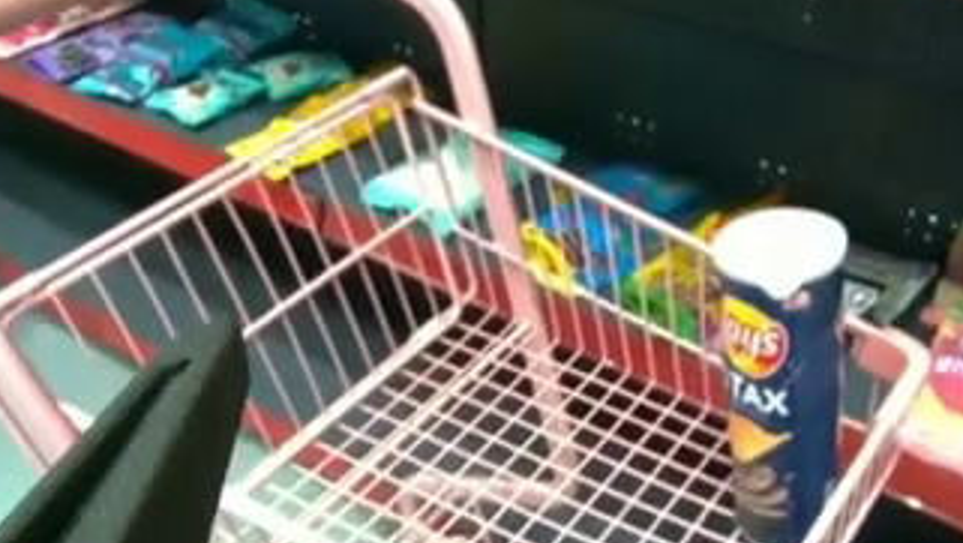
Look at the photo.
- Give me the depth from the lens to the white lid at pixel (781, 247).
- 51.0 cm
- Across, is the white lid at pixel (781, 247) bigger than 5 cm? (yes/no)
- yes
